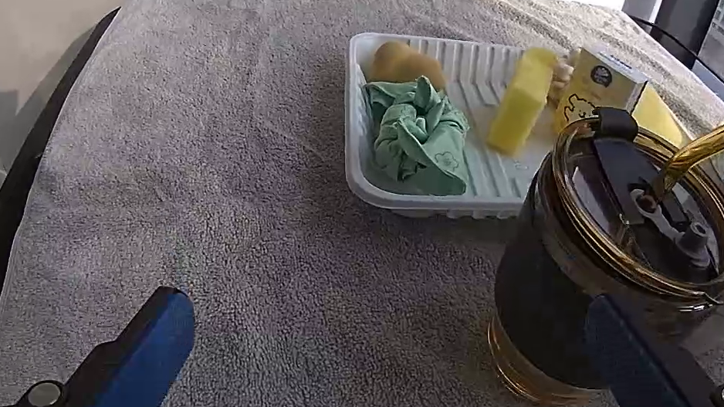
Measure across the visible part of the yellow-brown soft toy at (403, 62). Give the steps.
True size ≈ 5.5 cm
Edge pixels: (371, 58), (442, 68)
Size in pixels = sqrt((442 - 371)^2 + (68 - 58)^2) = 72 px
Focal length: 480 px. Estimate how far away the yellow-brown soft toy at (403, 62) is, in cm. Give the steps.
Distance = focal length * true size / size in pixels = 480 * 5.5 / 72 = 36.7 cm
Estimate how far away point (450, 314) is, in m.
0.23
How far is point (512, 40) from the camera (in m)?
0.49
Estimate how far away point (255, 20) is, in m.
0.46
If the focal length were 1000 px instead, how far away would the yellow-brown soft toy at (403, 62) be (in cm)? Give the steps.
Distance = focal length * true size / size in pixels = 1000 * 5.5 / 72 = 76.4 cm
